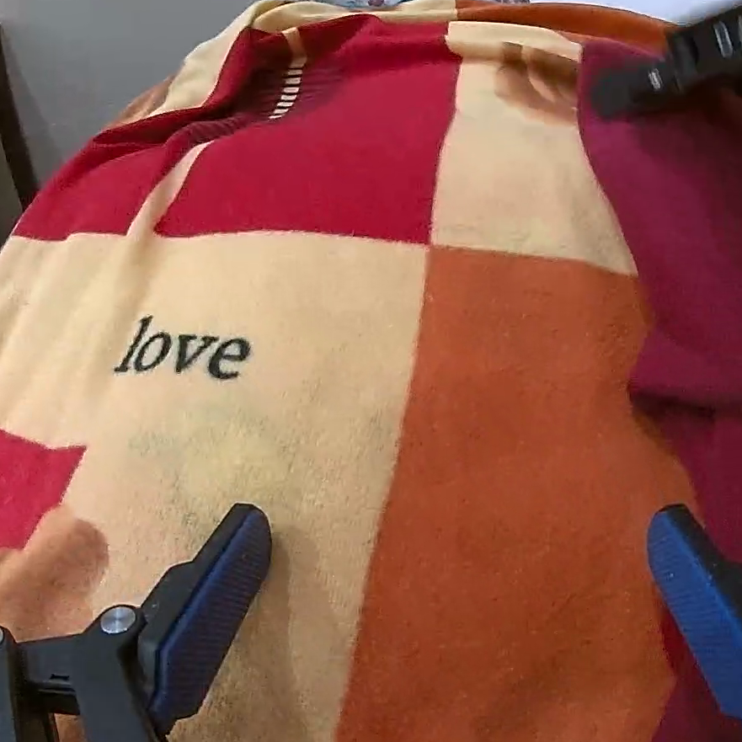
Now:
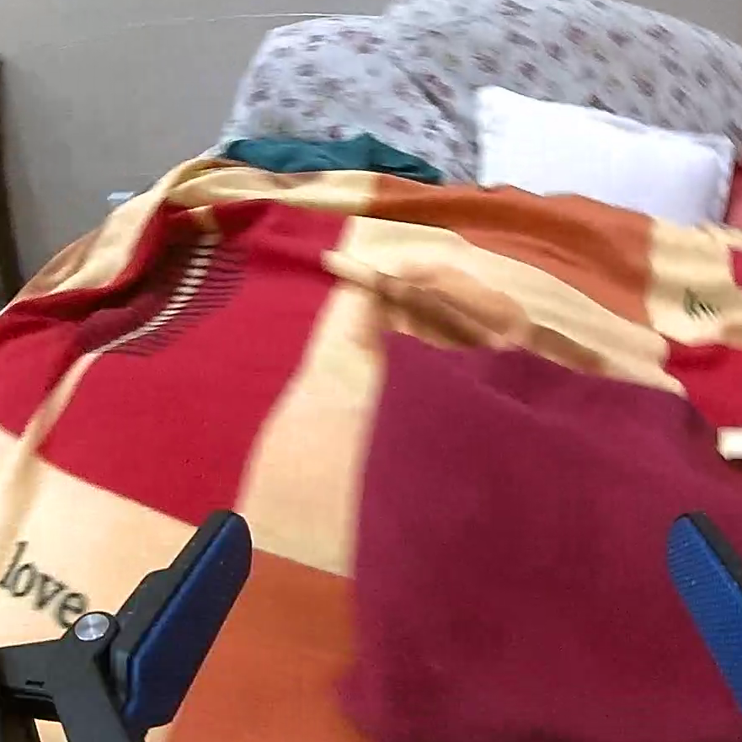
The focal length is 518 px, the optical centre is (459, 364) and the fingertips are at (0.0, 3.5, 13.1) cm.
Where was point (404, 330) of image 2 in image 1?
[540, 87]
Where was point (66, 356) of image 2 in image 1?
[173, 152]
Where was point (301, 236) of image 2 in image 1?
[405, 36]
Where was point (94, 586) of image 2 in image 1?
[262, 322]
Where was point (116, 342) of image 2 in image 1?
[229, 134]
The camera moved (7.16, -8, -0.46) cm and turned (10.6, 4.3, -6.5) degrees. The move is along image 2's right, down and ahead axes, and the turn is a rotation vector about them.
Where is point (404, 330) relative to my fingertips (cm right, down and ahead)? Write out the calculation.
In image 1: (540, 87)
Lens distortion: too large to triangulate
Estimated depth ≈ 28.9 cm
Right of the camera = (x - centre x) × depth / focal length = (404 - 459) × 28.9 / 518 = -3.1 cm
Down from the camera = (y - centre y) × depth / focal length = (330 - 364) × 28.9 / 518 = -1.9 cm
Offset = (right, down, depth) - fingertips = (-3.1, -1.9, 28.9) - (0.0, 3.5, 13.1) = (-3.1, -5.4, 15.8) cm
Between the fingers? no
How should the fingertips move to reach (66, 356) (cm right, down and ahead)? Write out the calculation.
In image 1: (173, 152)
Lens distortion: too large to triangulate
Estimated depth ≈ 23.0 cm
Right of the camera ≈ -22.2 cm
Down from the camera ≈ -0.5 cm
Offset = (right, down, depth) - fingertips = (-22.2, -0.5, 23.0) - (0.0, 3.5, 13.1) = (-22.2, -4.0, 9.9) cm
Between the fingers? no
